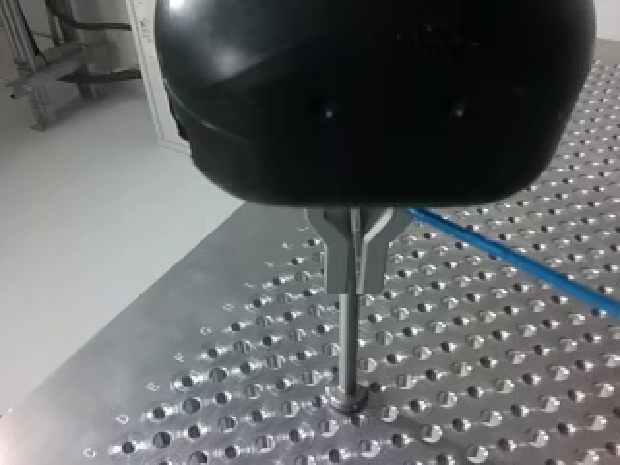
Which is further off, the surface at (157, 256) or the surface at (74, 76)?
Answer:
surface at (74, 76)
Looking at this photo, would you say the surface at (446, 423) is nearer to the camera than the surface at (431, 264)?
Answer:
Yep
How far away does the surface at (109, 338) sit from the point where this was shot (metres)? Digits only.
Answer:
0.30
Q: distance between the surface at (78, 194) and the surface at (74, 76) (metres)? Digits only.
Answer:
0.54
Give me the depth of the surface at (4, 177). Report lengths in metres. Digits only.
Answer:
1.73
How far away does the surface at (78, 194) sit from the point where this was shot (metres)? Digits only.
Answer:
1.65
